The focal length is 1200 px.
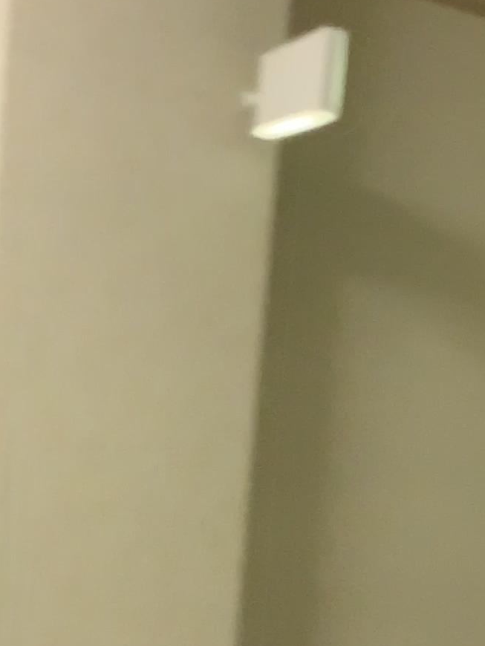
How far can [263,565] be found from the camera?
12.0ft

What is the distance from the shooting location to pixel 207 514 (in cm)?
321

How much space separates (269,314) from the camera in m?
3.66

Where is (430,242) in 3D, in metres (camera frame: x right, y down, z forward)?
(0.62, -0.26, 3.97)

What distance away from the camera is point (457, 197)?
4028 mm

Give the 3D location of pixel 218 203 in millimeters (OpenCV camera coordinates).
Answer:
(-61, -312, 3223)

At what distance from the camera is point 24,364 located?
296 cm

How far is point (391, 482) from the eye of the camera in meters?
3.89

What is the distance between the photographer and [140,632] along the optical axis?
310 cm

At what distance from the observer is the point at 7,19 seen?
2.96 m

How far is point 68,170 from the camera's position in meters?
3.01
